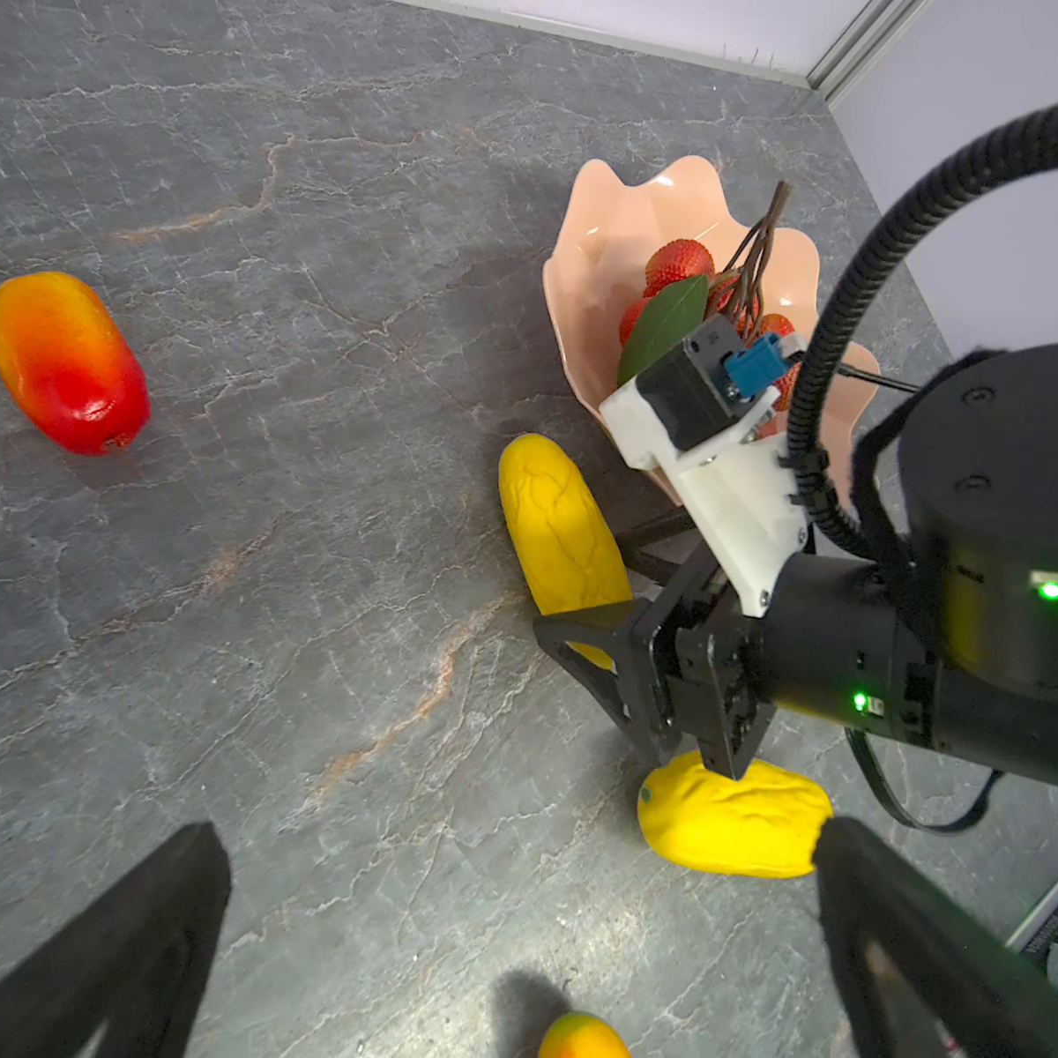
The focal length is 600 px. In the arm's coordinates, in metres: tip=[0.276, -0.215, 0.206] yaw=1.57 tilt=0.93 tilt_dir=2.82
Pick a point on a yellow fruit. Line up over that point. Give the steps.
Yellow fruit: pixel (718, 824)
Going straight down, the gripper lands at: (322, 819)
Offset right in the picture: about 0.167 m
Offset up in the picture: about -0.004 m
Picture right, in the arm's axes = (cos(yaw), sin(yaw)) = (cos(1.57), sin(1.57)) = (0.001, 1.000)
Picture up, in the arm's axes = (-sin(yaw), cos(yaw)) = (-1.000, 0.001)
Move = offset right * picture right + offset up * picture up = 0.167 * (0.001, 1.000) + (-0.004) * (-1.000, 0.001) = (0.004, 0.167) m
Goal = tip + move = (0.276, -0.215) + (0.004, 0.167) = (0.280, -0.048) m
Length of the move = sqrt(0.004^2 + 0.167^2) = 0.167 m
Lined up to begin with (within 0.02 m)? 0.167 >= 0.02, so no
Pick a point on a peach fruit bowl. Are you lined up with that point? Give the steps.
Peach fruit bowl: pixel (617, 222)
Going straight down, the gripper lands at: (322, 819)
Offset right in the picture: about 0.141 m
Offset up in the picture: about 0.327 m
Picture right, in the arm's axes = (cos(yaw), sin(yaw)) = (cos(1.57), sin(1.57)) = (0.001, 1.000)
Picture up, in the arm's axes = (-sin(yaw), cos(yaw)) = (-1.000, 0.001)
Move = offset right * picture right + offset up * picture up = 0.141 * (0.001, 1.000) + 0.327 * (-1.000, 0.001) = (-0.327, 0.141) m
Goal = tip + move = (0.276, -0.215) + (-0.327, 0.141) = (-0.051, -0.074) m
Length of the move = sqrt((-0.327)^2 + 0.141^2) = 0.356 m
Lined up (within 0.02 m)? 0.356 >= 0.02, so no
